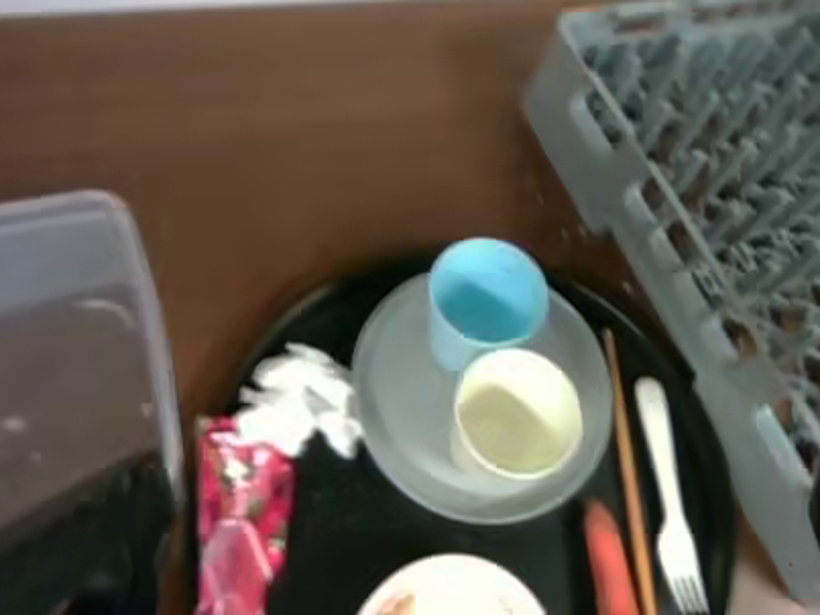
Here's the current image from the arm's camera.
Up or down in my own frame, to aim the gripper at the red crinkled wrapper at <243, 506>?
down
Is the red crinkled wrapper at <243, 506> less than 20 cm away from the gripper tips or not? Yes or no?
no
